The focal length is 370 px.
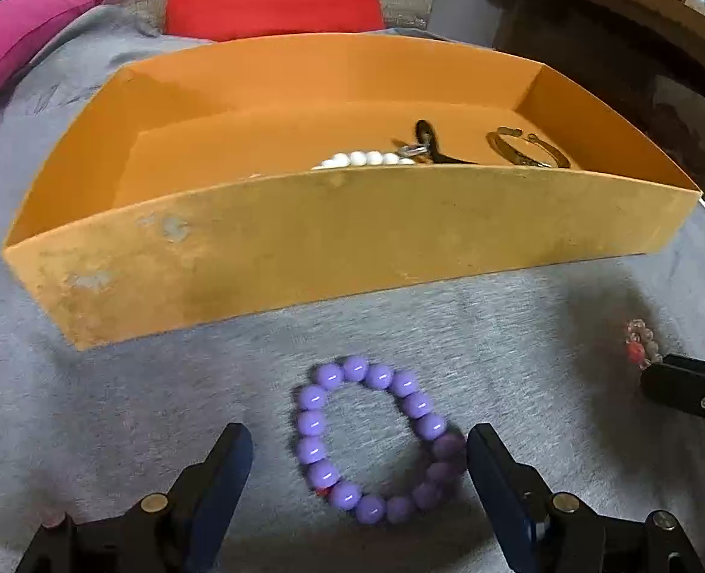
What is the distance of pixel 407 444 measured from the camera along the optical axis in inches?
4.60

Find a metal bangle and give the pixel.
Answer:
(528, 148)

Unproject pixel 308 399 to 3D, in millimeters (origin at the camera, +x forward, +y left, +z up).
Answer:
(121, 15, -38)

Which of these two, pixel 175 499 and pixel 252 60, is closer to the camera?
pixel 175 499

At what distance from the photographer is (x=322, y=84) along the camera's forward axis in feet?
0.846

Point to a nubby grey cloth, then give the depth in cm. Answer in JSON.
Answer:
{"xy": [54, 401], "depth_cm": 11.4}

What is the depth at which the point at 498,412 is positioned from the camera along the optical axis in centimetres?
12.5

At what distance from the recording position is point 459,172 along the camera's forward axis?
0.112m

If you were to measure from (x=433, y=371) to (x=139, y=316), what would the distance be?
0.368 ft

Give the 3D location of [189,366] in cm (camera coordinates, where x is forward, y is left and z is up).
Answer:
(13.0, 6.3, -2.9)

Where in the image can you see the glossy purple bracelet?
(374, 441)

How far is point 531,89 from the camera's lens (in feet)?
0.972

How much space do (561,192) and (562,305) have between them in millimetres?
60

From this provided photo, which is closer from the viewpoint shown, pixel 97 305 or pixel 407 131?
pixel 97 305

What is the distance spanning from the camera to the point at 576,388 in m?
0.134

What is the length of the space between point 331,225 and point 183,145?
0.563 ft

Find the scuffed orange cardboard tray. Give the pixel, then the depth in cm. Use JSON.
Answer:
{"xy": [332, 238], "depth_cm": 12.1}

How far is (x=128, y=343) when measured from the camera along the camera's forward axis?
0.134m

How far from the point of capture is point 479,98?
298 millimetres

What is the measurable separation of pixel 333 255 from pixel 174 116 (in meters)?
0.210

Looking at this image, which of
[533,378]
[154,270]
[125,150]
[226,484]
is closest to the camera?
[226,484]
